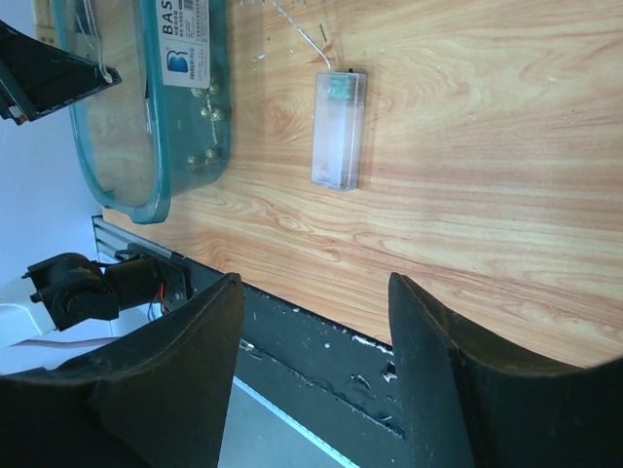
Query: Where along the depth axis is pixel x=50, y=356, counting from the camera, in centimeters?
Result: That's 76.2 cm.
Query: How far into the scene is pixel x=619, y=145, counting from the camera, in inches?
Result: I'd say 7.0 in.
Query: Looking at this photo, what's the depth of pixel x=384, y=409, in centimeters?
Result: That's 31.2 cm.
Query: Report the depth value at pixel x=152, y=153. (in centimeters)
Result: About 33.5 cm.
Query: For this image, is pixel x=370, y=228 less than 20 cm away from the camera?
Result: Nope
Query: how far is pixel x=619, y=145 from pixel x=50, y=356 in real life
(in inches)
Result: Around 34.8 in.
